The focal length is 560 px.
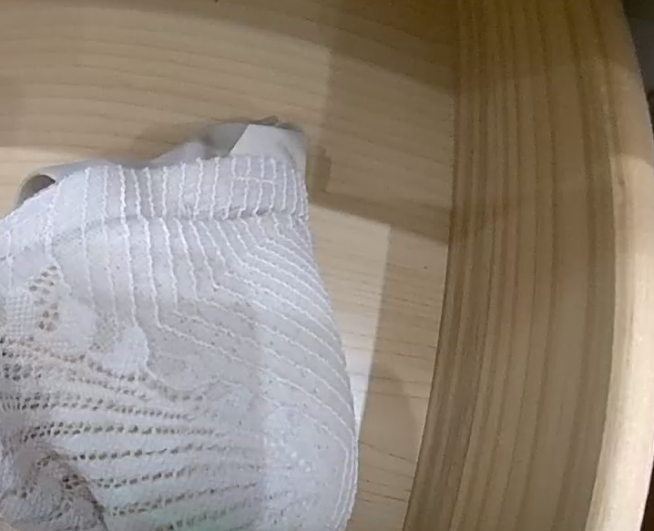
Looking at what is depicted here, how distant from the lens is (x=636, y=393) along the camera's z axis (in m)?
0.09

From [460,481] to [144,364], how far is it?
8.6 centimetres

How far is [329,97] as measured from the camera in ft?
0.55

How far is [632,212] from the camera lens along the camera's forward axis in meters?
0.10

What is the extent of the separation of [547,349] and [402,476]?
0.06m

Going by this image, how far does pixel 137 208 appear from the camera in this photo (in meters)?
0.09

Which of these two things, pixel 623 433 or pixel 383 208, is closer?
pixel 623 433

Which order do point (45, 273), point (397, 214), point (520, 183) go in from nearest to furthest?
point (45, 273) → point (520, 183) → point (397, 214)

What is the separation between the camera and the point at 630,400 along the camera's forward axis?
0.288 ft

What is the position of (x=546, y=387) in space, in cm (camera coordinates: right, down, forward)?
(4.6, 2.2, 10.7)

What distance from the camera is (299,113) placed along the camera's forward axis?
0.537ft

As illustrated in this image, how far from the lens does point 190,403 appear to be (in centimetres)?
7.7

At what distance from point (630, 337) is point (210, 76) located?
12.8 centimetres

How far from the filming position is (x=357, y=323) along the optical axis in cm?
15.3

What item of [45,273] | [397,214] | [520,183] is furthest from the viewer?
[397,214]

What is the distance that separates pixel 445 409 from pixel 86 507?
10.1 centimetres

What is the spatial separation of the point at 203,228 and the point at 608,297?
0.244 feet

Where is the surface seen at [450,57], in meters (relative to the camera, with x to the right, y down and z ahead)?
(0.047, -0.075, 0.190)

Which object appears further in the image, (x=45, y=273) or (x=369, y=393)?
(x=369, y=393)

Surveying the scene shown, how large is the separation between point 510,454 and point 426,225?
0.08 meters

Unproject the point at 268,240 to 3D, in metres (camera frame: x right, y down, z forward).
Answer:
(-0.010, -0.004, 0.102)

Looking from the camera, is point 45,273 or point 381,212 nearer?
point 45,273

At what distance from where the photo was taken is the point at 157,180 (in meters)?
0.09
